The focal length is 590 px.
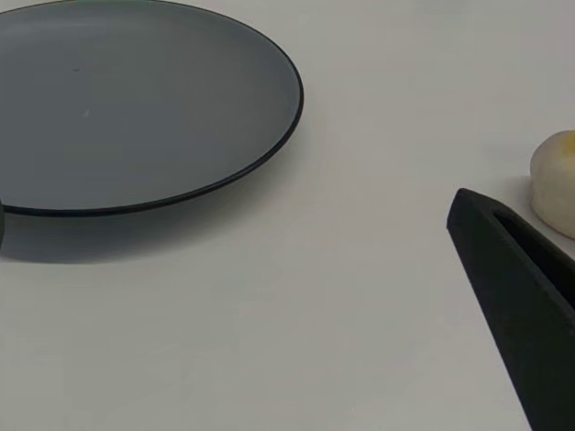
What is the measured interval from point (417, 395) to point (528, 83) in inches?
10.43

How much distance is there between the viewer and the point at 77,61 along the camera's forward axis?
13.99 inches

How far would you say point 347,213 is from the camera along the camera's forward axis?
28.6cm

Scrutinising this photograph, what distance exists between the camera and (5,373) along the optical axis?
19.4cm

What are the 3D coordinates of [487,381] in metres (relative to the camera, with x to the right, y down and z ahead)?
(0.070, 0.060, 0.222)

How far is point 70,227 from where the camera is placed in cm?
25.4

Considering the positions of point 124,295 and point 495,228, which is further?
point 124,295

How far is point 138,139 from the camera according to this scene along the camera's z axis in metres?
0.301

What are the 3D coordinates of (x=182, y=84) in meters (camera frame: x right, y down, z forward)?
(-0.063, -0.077, 0.345)

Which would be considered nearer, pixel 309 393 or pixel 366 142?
pixel 309 393

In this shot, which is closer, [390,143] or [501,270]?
[501,270]

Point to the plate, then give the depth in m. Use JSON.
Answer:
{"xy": [88, 104], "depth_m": 0.321}

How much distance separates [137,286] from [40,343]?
45 millimetres

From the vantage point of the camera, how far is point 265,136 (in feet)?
0.980

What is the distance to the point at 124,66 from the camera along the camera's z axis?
0.355 metres

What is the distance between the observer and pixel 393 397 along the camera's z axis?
0.212m

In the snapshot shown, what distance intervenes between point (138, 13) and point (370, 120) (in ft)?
0.558

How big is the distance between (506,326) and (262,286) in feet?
0.475
